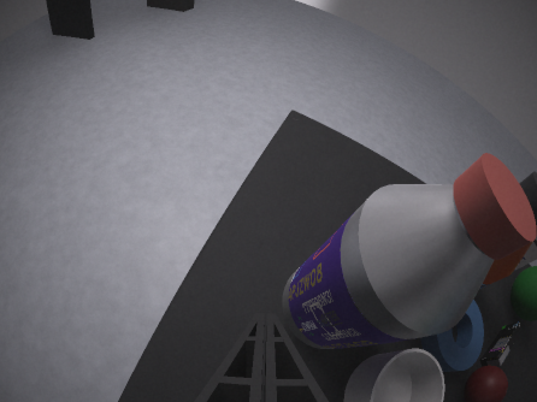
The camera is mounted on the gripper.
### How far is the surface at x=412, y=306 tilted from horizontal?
56 deg.

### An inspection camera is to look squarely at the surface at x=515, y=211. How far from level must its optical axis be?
90 deg.

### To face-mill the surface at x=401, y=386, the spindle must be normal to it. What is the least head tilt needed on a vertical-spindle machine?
0 deg.

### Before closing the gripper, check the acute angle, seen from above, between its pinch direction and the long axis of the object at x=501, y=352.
24 deg.

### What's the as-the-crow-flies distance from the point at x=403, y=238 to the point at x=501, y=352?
9.1 inches.

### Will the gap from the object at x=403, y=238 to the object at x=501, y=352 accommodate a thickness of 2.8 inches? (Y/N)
Y.

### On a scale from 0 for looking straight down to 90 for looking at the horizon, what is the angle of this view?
35 deg.

